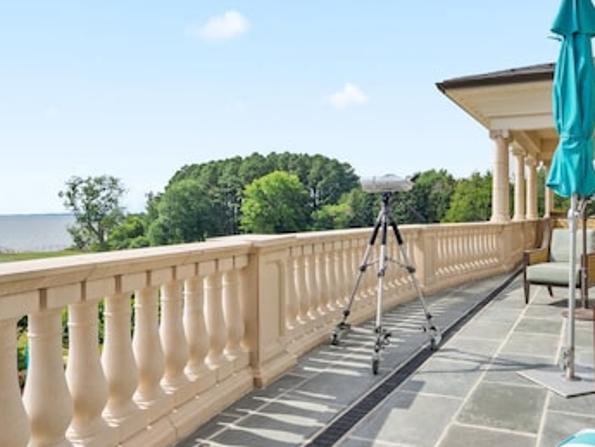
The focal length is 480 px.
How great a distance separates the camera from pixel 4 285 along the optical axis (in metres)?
1.87

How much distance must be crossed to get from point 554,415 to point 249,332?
6.68ft

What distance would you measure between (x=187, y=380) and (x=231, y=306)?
1.88 ft

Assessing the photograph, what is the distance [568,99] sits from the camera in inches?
129

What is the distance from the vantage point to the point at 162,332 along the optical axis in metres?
2.82

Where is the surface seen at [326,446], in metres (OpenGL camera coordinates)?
(0.17, -1.15, -2.62)

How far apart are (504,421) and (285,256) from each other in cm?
194

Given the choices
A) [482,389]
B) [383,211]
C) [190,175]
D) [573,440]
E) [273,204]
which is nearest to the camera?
[573,440]

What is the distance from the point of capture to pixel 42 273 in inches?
77.3

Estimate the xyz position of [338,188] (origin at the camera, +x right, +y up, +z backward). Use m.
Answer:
(6.31, 5.10, -69.76)

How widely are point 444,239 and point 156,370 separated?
5513 millimetres

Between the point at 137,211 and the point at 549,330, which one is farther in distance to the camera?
the point at 137,211

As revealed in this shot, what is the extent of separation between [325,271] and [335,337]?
638 mm

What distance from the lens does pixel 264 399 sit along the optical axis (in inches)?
130

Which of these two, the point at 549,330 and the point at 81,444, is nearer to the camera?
the point at 81,444

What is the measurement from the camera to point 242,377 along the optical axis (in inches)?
134

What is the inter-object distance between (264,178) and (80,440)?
59050 millimetres

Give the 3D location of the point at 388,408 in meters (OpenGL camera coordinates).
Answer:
(0.58, -1.14, -3.03)

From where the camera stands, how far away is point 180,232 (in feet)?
189

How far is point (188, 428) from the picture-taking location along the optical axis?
9.42 ft

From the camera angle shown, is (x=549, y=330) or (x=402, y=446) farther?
(x=549, y=330)

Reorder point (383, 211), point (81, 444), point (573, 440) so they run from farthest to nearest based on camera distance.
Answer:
point (383, 211) → point (81, 444) → point (573, 440)

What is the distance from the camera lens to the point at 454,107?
1045 cm
